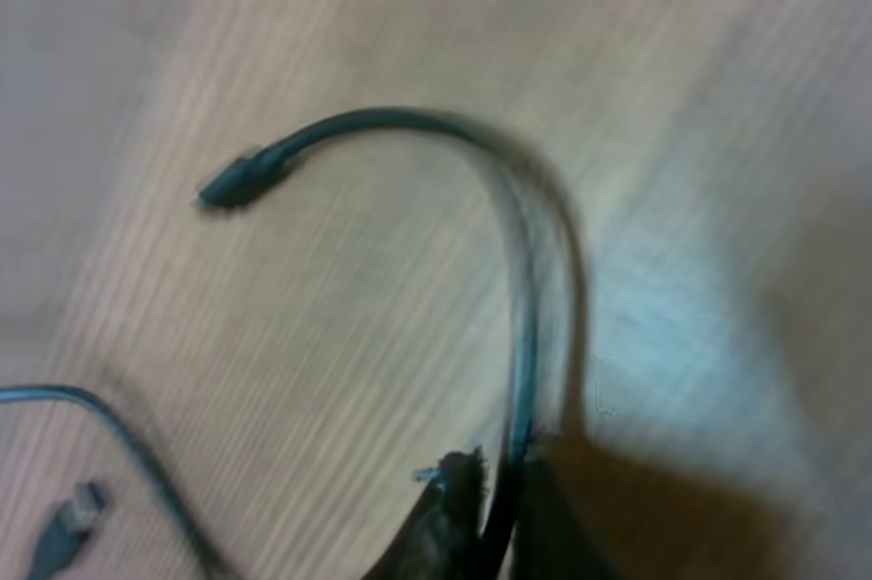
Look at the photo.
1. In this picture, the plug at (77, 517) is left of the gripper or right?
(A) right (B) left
B
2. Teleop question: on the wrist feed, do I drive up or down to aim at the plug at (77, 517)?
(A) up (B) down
B
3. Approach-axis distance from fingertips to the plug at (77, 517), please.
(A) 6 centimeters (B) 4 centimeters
A
